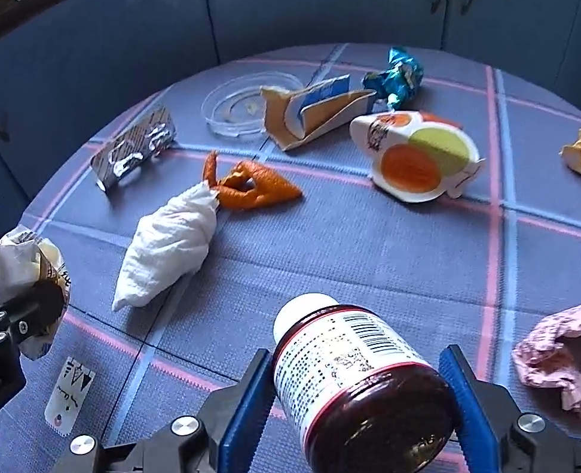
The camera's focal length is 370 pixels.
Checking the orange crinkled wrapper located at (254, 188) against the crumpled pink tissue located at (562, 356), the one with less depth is the crumpled pink tissue.
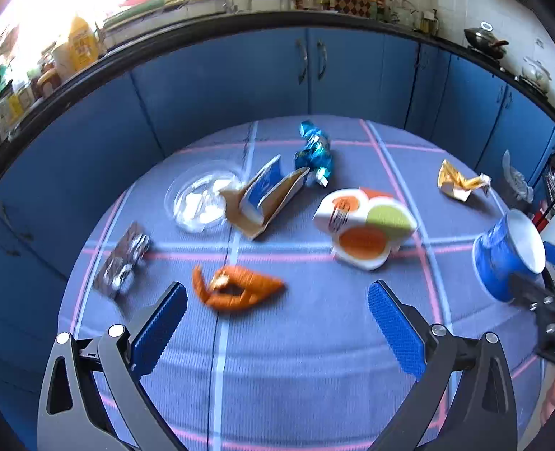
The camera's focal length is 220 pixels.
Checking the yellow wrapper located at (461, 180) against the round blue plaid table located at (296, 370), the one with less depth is the round blue plaid table.
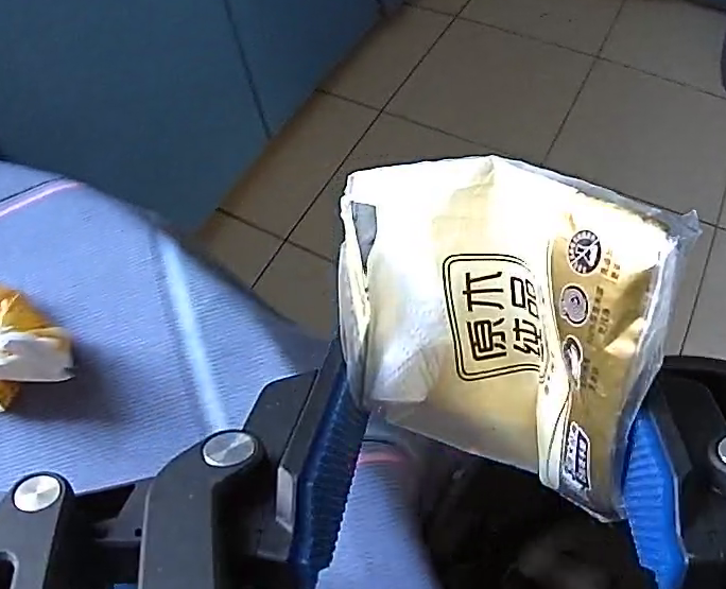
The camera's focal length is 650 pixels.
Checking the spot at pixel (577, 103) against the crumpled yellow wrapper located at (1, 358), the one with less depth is the crumpled yellow wrapper located at (1, 358).
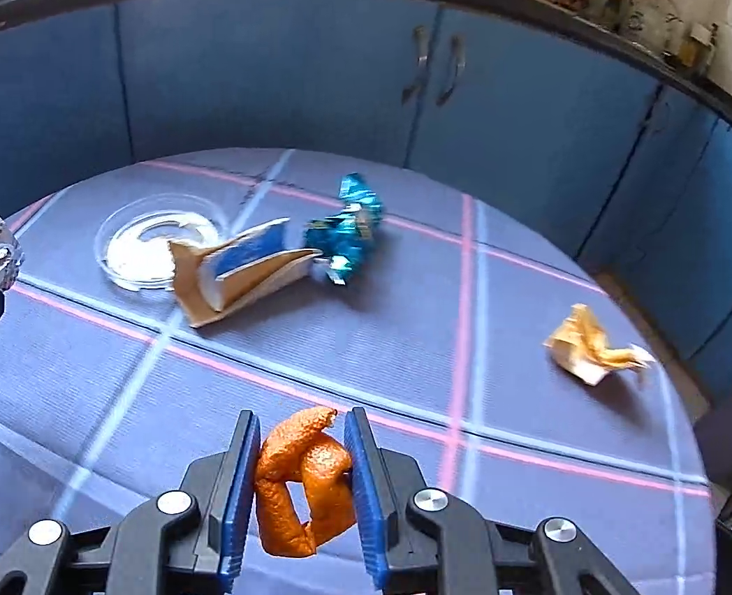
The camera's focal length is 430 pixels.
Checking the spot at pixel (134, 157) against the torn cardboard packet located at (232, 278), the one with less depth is the torn cardboard packet located at (232, 278).
